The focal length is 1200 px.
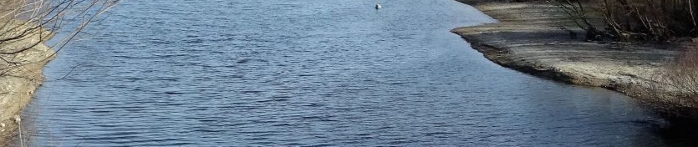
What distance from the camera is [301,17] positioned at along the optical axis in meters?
43.5

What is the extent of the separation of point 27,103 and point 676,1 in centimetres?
1928

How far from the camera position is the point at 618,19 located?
3654 cm

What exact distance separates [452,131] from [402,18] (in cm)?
2216

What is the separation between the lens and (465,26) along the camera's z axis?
138 ft

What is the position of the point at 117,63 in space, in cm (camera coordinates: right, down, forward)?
(-597, -27, 3069)

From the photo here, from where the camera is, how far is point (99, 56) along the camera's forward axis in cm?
3193

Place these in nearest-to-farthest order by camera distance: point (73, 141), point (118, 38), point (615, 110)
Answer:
point (73, 141), point (615, 110), point (118, 38)

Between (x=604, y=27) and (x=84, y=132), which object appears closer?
(x=84, y=132)

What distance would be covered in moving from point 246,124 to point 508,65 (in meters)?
11.3

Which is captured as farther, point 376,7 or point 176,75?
point 376,7

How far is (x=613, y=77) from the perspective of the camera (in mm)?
28887

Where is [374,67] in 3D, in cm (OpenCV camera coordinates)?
(66, -16, 3069)

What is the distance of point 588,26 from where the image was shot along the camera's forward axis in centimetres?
3634

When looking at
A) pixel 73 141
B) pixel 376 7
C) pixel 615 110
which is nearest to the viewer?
pixel 73 141

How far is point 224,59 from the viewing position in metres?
31.5

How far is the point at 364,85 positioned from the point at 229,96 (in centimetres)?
339

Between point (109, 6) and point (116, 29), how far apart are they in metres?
30.1

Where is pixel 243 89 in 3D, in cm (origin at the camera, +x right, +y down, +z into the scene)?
(-235, 36, 2660)

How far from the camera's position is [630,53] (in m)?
33.0

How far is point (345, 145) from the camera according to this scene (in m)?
20.9

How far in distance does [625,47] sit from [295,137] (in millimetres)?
15481
